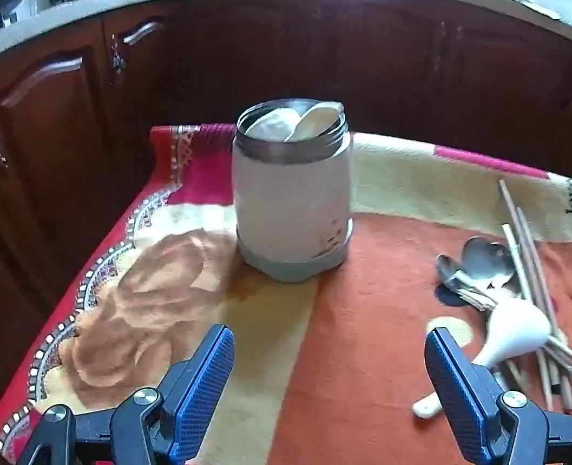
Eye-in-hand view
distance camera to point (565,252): 28 cm.
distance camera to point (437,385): 9 cm.
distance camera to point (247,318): 26 cm.
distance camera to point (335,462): 17 cm.
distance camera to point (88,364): 23 cm.
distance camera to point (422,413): 18 cm.
